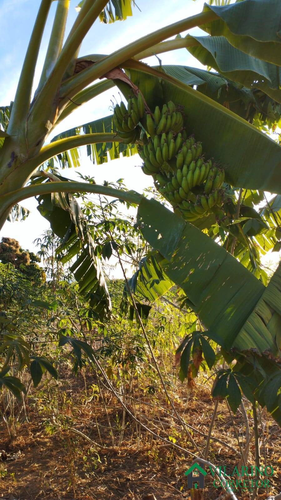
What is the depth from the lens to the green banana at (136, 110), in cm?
185.4
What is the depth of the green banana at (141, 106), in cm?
185.8
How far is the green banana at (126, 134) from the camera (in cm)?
206.8
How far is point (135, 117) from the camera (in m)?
1.885
